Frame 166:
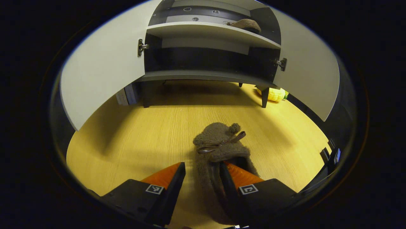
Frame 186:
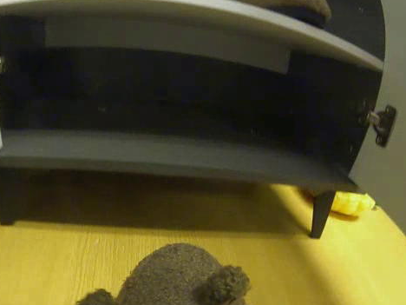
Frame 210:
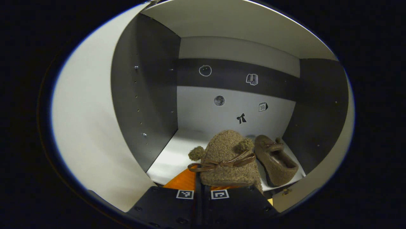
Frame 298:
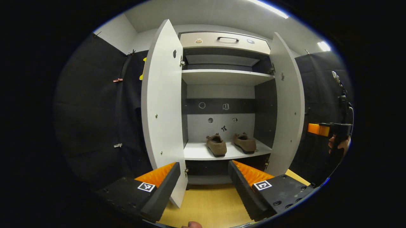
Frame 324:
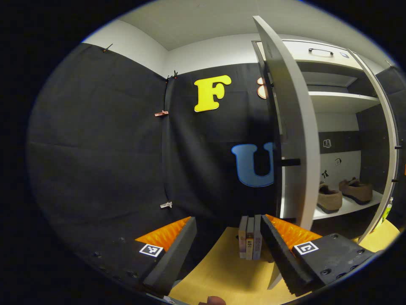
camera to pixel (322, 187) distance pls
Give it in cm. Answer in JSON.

{"value_cm": 36.1}

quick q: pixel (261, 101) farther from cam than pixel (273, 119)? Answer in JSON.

{"value": true}

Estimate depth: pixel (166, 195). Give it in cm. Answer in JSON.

{"value_cm": 91.1}

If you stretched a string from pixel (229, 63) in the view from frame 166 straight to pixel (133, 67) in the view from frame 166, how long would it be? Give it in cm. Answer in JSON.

{"value_cm": 48.3}

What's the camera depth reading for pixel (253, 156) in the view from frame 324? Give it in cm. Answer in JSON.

{"value_cm": 82.1}

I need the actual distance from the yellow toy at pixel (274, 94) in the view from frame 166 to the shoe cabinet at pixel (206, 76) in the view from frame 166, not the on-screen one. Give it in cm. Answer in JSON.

{"value_cm": 37.2}

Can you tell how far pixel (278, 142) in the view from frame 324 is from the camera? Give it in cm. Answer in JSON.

{"value_cm": 33.1}

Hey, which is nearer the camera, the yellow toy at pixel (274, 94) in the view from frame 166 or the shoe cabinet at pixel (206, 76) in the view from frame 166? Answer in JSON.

{"value": "shoe cabinet"}

